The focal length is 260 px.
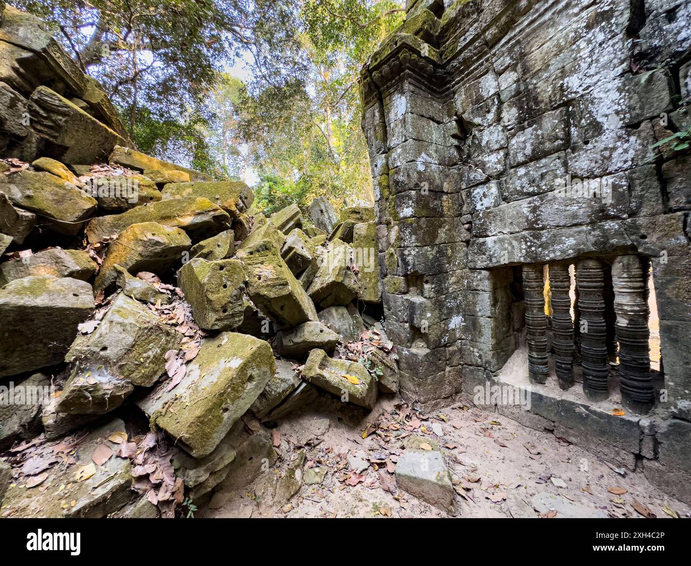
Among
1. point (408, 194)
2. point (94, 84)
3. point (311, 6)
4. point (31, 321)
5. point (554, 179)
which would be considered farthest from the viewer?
point (311, 6)

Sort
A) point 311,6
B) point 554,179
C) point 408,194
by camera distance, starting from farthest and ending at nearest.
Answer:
point 311,6 → point 408,194 → point 554,179

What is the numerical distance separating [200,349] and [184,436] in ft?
2.59

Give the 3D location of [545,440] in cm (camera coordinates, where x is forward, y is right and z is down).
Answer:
(276, 216, 170)

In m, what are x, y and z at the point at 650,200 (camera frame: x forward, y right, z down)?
(2.13, 2.54, -0.69)

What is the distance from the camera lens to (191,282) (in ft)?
8.79

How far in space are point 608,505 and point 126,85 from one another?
11574mm

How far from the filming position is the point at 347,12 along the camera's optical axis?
20.3 ft

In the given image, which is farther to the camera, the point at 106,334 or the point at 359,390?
the point at 359,390

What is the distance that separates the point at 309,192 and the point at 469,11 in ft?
25.3

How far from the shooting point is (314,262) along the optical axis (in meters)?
3.95

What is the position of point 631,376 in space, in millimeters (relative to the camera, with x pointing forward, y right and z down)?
(2367, 2641, 865)

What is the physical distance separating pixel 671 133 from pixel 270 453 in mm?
4398

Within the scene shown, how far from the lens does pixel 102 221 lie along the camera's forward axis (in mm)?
3334

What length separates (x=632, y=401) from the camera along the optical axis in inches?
93.0

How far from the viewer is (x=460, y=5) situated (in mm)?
3201

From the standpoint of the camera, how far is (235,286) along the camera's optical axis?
250 cm

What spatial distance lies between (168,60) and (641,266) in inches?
394

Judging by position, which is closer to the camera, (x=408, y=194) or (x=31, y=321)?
(x=31, y=321)

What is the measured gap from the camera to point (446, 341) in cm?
348

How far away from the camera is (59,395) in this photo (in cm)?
208

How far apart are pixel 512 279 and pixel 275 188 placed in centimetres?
879

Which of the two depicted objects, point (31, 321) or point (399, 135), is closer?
point (31, 321)
